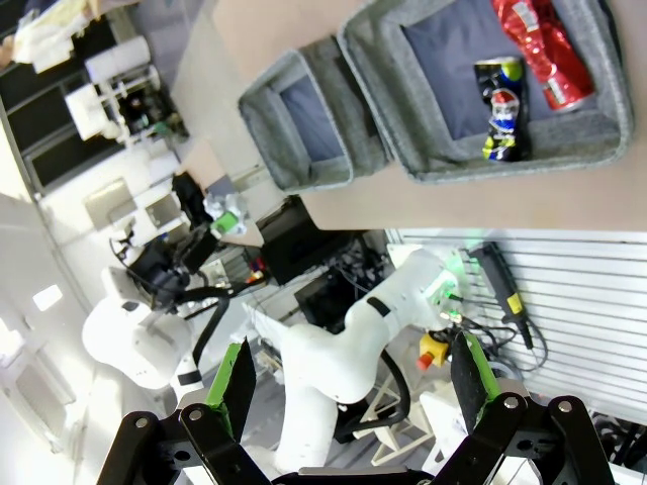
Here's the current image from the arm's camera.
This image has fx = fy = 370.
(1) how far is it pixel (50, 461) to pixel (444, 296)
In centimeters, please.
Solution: around 241.2cm
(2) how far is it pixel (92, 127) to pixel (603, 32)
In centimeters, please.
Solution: around 545.3cm
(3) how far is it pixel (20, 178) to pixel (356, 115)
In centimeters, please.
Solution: around 631.6cm
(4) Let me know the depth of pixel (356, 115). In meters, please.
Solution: around 0.511m
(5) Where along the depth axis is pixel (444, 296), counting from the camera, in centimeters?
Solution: around 79.3cm
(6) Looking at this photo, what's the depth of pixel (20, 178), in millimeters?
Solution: around 4443mm
